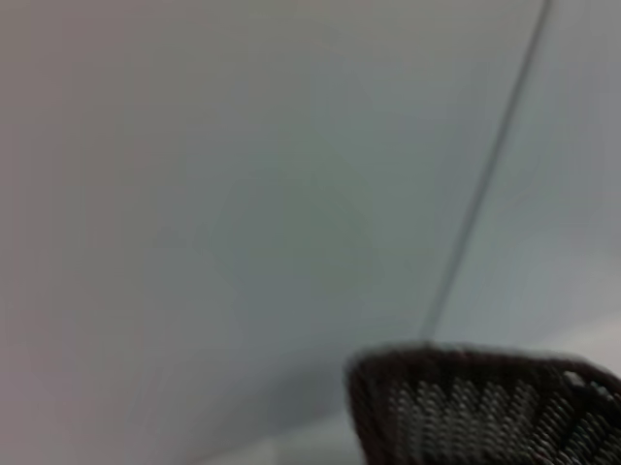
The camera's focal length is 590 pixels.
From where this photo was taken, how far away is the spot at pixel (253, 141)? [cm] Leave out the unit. 30.5
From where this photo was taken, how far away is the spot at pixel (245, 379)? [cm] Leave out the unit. 39.1
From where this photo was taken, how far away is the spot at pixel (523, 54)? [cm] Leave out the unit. 40.9
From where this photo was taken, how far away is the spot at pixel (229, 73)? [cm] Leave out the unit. 27.8
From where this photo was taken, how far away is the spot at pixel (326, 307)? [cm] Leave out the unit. 40.6
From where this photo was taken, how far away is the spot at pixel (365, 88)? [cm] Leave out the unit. 33.5
